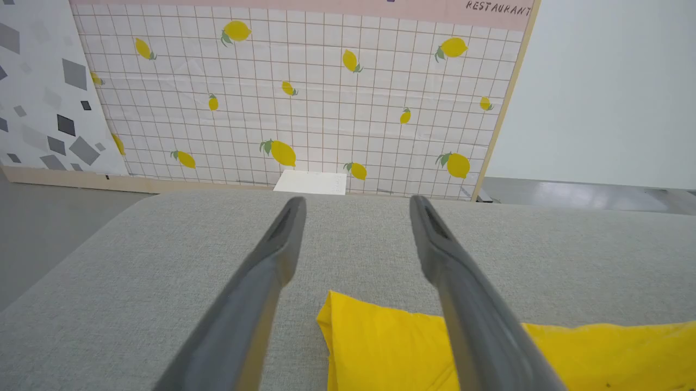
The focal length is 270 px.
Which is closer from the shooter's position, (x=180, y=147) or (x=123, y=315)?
(x=123, y=315)

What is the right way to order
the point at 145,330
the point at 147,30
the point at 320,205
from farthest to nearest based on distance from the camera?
the point at 147,30 > the point at 320,205 > the point at 145,330

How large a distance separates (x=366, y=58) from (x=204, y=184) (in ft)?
2.32

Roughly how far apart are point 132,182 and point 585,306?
126.5 cm

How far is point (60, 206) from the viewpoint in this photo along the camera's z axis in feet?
3.03

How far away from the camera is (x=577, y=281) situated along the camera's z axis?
0.861 ft

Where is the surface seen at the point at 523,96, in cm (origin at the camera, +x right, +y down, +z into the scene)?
(63.4, -31.6, 93.0)

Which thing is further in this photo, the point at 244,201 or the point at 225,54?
the point at 225,54

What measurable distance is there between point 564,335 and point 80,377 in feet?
1.20

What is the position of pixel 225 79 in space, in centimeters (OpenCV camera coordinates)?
(-35.4, -31.1, 77.2)

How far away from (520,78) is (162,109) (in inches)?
46.67

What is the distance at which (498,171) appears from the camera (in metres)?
1.08

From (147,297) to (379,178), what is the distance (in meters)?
0.76

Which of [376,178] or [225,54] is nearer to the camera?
[225,54]

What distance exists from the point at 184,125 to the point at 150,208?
586 millimetres

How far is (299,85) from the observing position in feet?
2.55

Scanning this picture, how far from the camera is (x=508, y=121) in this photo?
3.205 feet

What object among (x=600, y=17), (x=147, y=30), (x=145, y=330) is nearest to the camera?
(x=145, y=330)

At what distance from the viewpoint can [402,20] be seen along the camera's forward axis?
0.69 meters

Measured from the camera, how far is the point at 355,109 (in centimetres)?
80.8

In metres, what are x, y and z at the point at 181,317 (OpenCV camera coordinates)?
(-0.137, 0.111, 0.216)

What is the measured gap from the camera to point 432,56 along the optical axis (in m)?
0.73

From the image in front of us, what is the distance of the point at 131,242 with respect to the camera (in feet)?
0.99
